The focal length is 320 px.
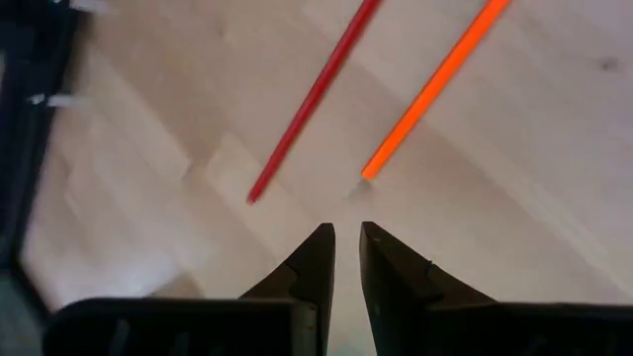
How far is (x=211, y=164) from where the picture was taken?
25.6cm

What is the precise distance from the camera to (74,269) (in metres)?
0.405

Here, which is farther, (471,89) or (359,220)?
(359,220)

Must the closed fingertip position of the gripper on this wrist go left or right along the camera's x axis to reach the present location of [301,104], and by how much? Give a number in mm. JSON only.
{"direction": "left", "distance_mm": 22}

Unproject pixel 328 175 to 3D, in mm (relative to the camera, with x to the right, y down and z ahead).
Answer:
(6, -4, 208)

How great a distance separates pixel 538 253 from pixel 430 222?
5.3 centimetres

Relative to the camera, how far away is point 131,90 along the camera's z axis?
28.9 cm

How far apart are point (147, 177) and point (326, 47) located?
0.690 feet

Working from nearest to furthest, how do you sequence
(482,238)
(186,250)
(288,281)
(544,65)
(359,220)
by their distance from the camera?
1. (288,281)
2. (544,65)
3. (482,238)
4. (359,220)
5. (186,250)

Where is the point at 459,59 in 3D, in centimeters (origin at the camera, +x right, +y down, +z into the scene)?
(7.1, -6.1, 16.1)

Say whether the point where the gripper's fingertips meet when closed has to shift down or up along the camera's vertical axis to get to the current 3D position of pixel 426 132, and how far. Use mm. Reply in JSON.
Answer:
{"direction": "up", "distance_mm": 46}

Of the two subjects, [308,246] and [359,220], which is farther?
[359,220]

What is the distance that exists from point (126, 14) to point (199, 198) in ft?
0.568

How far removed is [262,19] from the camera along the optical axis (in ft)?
0.695

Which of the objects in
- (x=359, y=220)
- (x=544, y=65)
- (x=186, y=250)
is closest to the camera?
(x=544, y=65)

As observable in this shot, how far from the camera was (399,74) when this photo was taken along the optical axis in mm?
177

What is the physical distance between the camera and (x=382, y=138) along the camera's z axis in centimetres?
18.7

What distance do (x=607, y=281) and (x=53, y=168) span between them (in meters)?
0.516

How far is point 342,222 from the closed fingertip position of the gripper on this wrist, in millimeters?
99

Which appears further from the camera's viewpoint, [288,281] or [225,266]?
[225,266]

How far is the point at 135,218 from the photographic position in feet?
1.047

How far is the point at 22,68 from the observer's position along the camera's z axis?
31.7 centimetres

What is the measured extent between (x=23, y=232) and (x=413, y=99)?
557 millimetres

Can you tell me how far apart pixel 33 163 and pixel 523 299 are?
1.655 feet

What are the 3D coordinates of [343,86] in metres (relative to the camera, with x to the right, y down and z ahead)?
(0.015, -0.057, 0.193)

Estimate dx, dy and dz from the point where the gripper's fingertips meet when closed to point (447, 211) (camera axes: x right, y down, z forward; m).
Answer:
(0.061, -0.003, 0.067)

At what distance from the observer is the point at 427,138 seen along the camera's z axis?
0.175 meters
